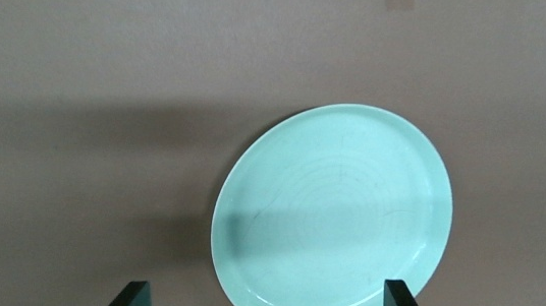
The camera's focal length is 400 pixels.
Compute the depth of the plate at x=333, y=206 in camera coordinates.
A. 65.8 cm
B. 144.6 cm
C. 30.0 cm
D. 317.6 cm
C

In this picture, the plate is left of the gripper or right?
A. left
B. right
B

